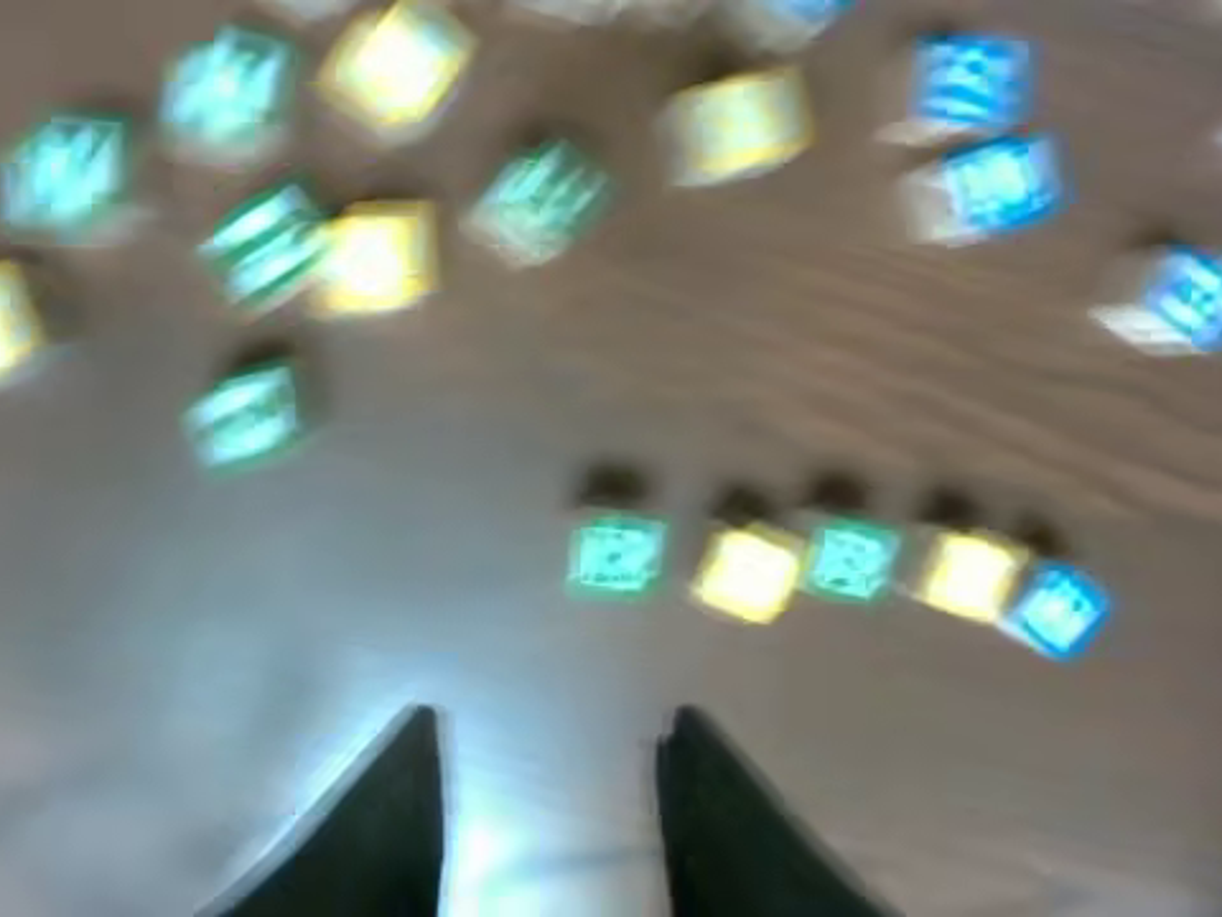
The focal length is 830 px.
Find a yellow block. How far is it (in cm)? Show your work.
Pixel: (973, 564)
Edge pixels: (954, 615), (987, 535)
Span in the image = sqrt((987 - 954)^2 + (615 - 535)^2) = 87 px
Physical span: about 3.5 cm
Distance = focal length * physical span / span in the image = 830 * 3.5 / 87 = 33.4 cm
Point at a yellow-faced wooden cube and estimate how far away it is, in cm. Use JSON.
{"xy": [739, 118], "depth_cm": 29.8}
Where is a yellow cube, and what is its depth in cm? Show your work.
Pixel: (747, 582)
Edge pixels: (733, 614), (768, 526)
Span in the image = sqrt((768 - 733)^2 + (614 - 526)^2) = 95 px
Physical span: about 3.7 cm
Distance = focal length * physical span / span in the image = 830 * 3.7 / 95 = 32.3 cm
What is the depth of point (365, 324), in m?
0.320
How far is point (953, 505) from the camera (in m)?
0.359
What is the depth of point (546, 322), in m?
0.328
